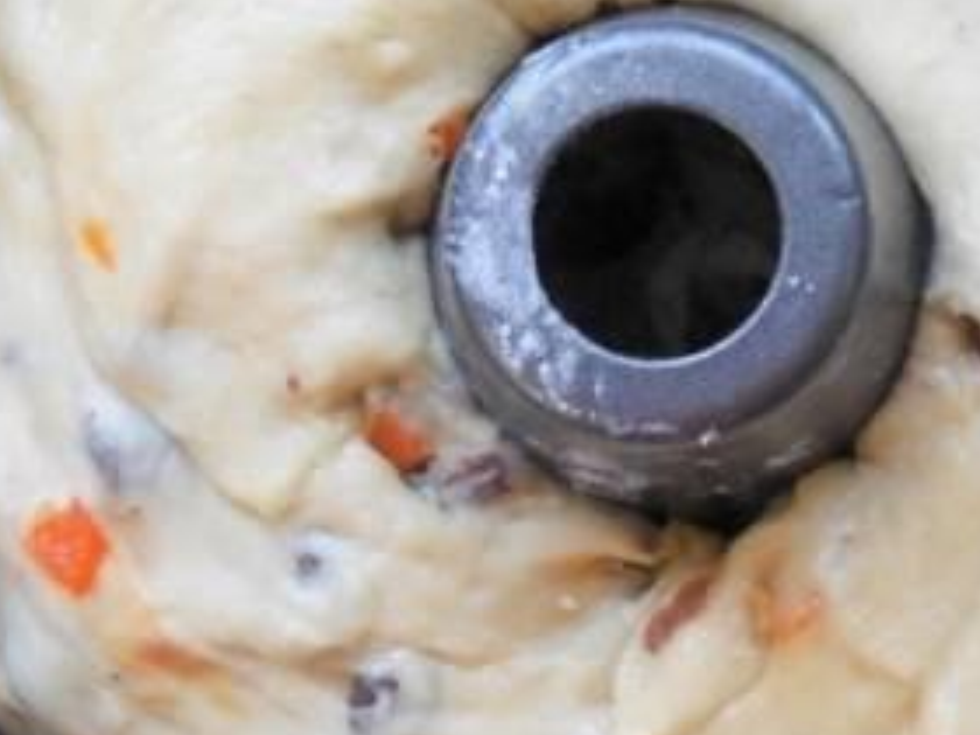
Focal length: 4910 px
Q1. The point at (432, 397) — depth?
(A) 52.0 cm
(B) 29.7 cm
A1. A

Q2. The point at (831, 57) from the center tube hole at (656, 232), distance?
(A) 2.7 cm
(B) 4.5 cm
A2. B

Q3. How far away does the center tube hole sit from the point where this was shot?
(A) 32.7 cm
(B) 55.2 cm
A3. B

